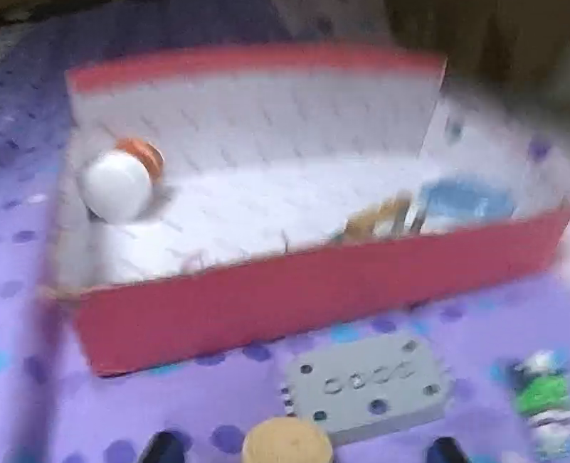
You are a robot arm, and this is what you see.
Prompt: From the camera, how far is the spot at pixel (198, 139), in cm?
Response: About 30.4 centimetres from the camera.

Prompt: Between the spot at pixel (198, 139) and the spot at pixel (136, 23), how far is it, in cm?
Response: I get 58.1 centimetres.

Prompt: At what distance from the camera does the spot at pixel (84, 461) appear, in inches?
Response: Maybe 5.0 inches.

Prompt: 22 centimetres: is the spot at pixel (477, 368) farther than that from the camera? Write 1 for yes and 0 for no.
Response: 0

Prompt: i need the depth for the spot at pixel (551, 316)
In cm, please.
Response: Estimated at 20.5 centimetres.

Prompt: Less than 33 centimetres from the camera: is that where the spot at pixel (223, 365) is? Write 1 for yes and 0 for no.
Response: 1

